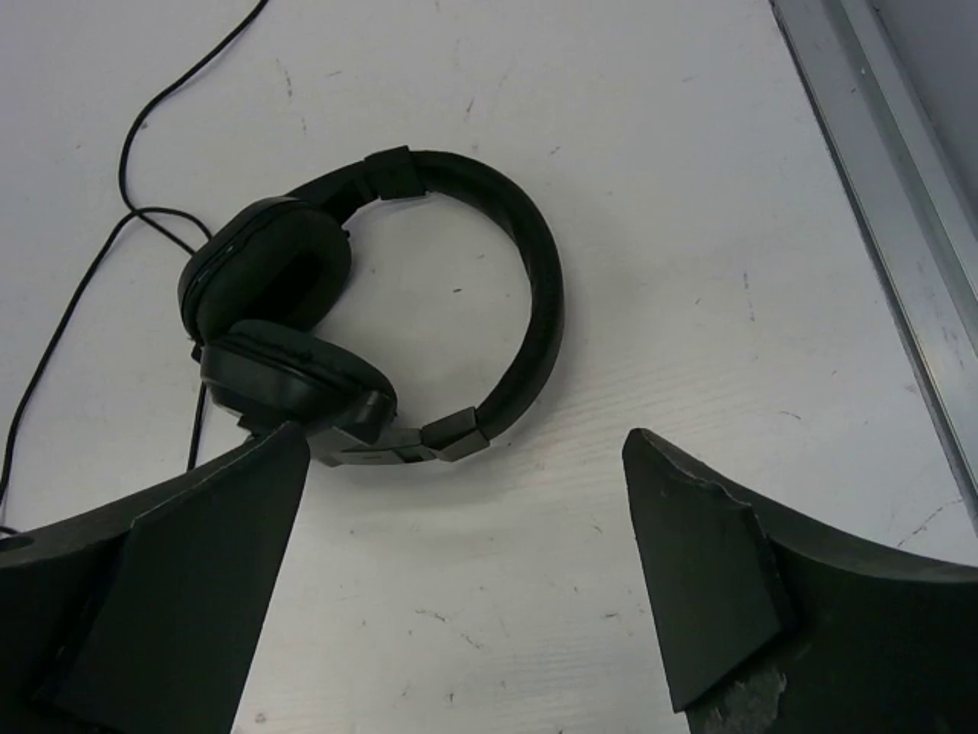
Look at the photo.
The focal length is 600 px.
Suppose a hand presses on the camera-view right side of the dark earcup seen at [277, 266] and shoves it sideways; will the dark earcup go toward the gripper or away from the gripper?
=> away from the gripper
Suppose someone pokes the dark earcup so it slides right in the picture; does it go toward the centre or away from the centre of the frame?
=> toward the centre
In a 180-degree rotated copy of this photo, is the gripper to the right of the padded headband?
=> no
